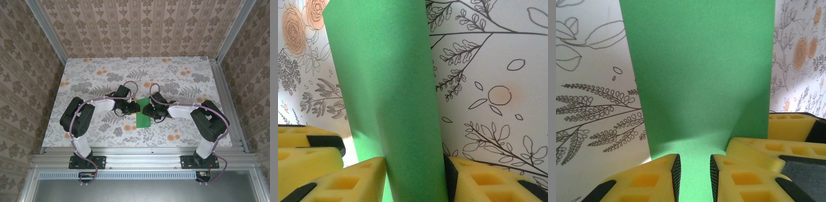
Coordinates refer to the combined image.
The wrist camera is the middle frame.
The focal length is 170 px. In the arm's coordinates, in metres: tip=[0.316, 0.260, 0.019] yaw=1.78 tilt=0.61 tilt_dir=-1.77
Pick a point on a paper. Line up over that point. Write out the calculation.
Paper: pixel (384, 76)
Where the gripper would land: (416, 163)
Error right in the picture ≈ -0.007 m
Error up in the picture ≈ 0.050 m
Picture right, in the arm's axes = (cos(yaw), sin(yaw)) = (cos(1.78), sin(1.78)) = (-0.208, 0.978)
Picture up, in the arm's axes = (-sin(yaw), cos(yaw)) = (-0.978, -0.208)
Move = error right * picture right + error up * picture up = -0.007 * (-0.208, 0.978) + 0.050 * (-0.978, -0.208) = (-0.047, -0.017) m
Goal = tip + move = (0.316, 0.260) + (-0.047, -0.017) = (0.269, 0.243) m
Length of the move = sqrt((-0.047)^2 + (-0.017)^2) = 0.050 m
Lined up before the move (within 0.02 m)? 0.050 >= 0.02, so no
